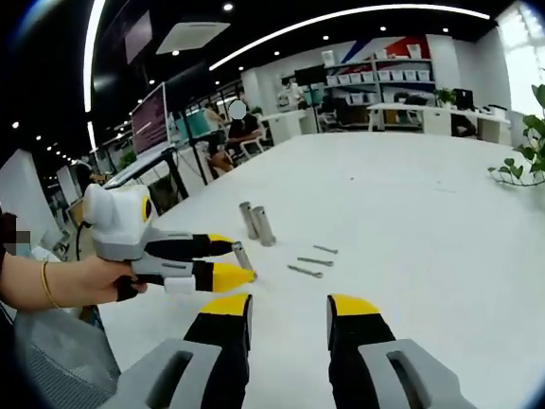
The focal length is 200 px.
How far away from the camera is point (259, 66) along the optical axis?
5358mm

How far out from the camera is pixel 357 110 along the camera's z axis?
4.404 meters

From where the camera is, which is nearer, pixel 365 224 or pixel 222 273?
pixel 222 273

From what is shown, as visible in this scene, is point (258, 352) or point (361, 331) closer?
point (361, 331)

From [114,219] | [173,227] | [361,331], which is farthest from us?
[173,227]

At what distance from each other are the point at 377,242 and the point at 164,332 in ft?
1.072

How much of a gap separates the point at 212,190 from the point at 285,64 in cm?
607.2

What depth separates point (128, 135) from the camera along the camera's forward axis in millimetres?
4246

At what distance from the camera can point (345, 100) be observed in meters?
4.537

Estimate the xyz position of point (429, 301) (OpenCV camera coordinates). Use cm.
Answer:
(17.4, 10.9, 15.2)

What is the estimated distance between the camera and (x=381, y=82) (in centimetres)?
378.3

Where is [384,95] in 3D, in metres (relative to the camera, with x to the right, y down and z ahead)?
(2.801, -2.784, 3.927)

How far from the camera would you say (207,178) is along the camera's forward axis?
217.3cm

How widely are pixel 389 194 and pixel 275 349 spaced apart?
1.155 ft

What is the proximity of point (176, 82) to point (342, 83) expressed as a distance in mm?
4568

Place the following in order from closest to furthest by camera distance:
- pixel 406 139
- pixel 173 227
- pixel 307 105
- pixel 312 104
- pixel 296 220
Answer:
pixel 296 220 → pixel 173 227 → pixel 406 139 → pixel 312 104 → pixel 307 105

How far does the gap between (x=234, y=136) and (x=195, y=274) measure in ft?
8.430

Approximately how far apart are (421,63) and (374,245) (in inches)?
218.49

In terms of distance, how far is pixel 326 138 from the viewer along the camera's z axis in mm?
922

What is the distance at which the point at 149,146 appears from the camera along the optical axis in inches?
26.49

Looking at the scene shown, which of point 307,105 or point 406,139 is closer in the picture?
point 406,139

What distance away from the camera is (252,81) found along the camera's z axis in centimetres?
523.5

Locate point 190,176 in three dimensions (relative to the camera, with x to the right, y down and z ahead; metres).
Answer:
(-0.871, -0.297, 1.993)
